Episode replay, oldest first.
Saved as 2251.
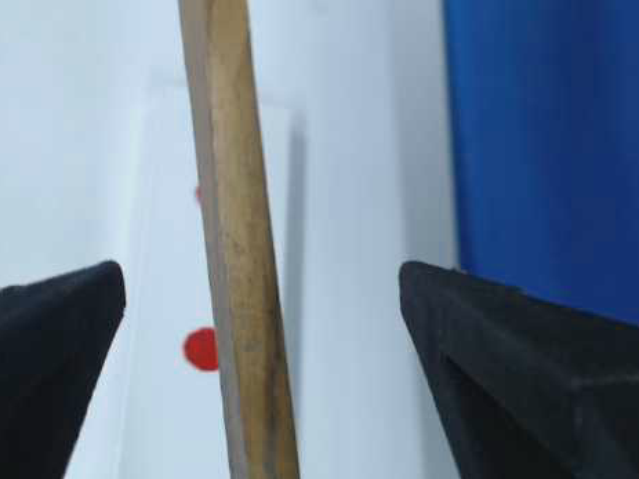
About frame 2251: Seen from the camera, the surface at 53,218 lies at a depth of 14.5 inches.
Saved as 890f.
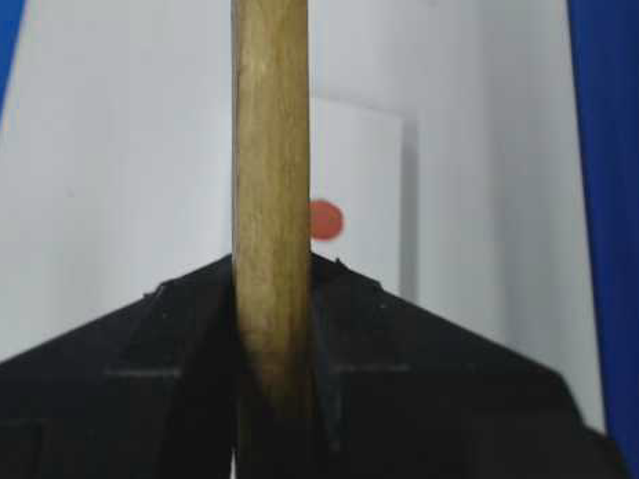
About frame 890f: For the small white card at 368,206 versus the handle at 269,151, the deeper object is the small white card.
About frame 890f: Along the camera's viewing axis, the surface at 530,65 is 15.7 inches out.
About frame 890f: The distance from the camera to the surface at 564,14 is 16.3 inches.
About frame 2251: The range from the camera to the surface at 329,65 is 17.2 inches.
